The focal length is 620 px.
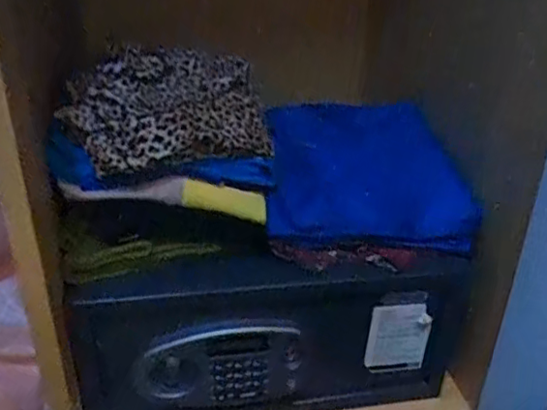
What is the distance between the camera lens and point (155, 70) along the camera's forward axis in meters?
0.57

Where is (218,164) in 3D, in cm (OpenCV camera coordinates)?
(-5.0, -3.6, 56.4)

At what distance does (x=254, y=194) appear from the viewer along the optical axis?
1.949ft

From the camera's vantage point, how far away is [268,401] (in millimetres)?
648

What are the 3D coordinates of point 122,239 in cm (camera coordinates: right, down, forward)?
(-13.8, 3.1, 57.1)

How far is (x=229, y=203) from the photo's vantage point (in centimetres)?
58.7

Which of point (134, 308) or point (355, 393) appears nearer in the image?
point (134, 308)

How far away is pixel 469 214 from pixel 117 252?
13.11 inches

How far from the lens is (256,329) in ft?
1.99

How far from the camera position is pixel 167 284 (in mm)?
584

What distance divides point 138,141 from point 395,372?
14.62 inches

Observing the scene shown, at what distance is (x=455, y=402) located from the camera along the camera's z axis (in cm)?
68.6

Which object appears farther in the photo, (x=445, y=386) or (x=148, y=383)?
(x=445, y=386)

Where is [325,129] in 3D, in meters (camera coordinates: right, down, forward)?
(0.054, -0.079, 0.639)

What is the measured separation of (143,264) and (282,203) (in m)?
0.14

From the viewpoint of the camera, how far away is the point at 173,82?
0.56 metres

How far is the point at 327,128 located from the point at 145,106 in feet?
0.63

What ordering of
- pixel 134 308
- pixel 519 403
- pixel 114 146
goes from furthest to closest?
1. pixel 519 403
2. pixel 134 308
3. pixel 114 146

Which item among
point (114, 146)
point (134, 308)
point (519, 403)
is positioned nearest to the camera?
point (114, 146)

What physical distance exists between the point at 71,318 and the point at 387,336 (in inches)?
12.41

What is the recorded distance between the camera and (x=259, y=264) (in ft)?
1.96

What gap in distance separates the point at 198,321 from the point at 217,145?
171mm
